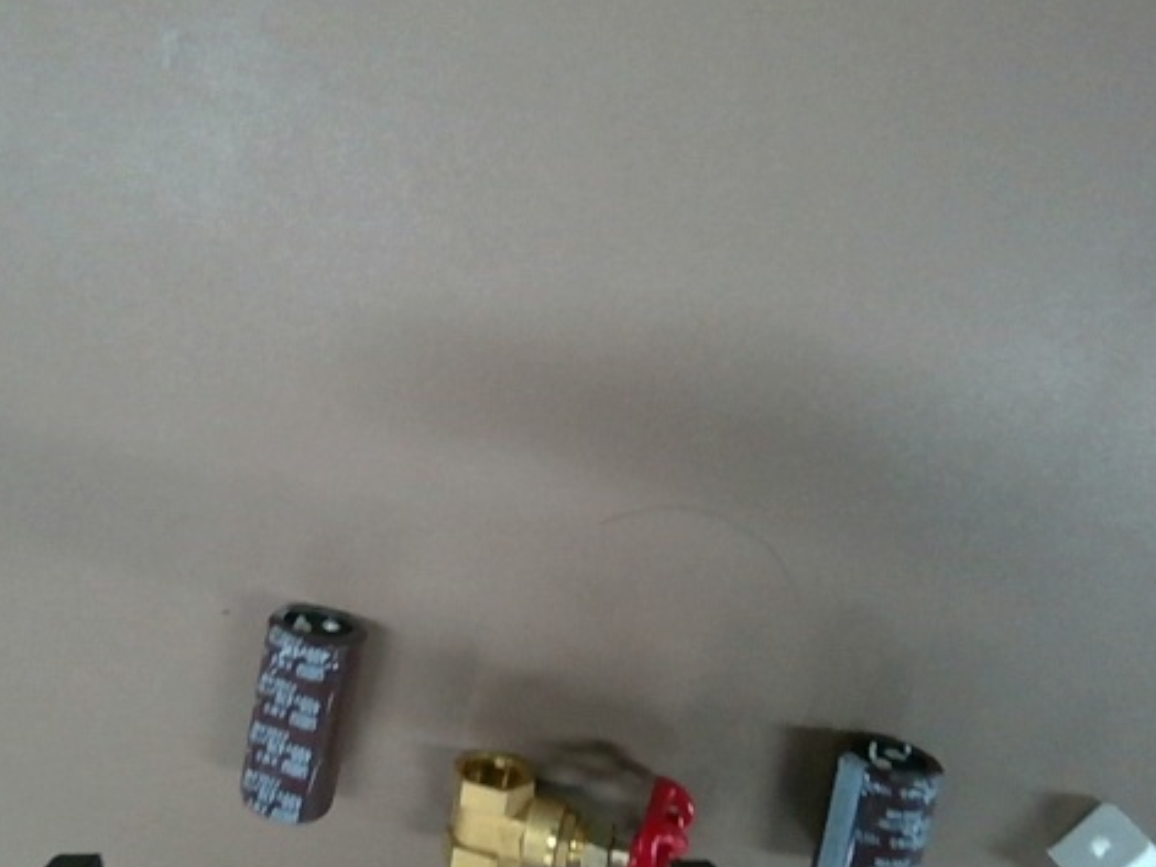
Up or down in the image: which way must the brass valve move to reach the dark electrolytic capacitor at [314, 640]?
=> up
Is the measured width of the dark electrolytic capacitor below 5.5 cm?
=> yes
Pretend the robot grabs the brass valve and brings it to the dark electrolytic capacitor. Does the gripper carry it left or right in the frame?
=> left
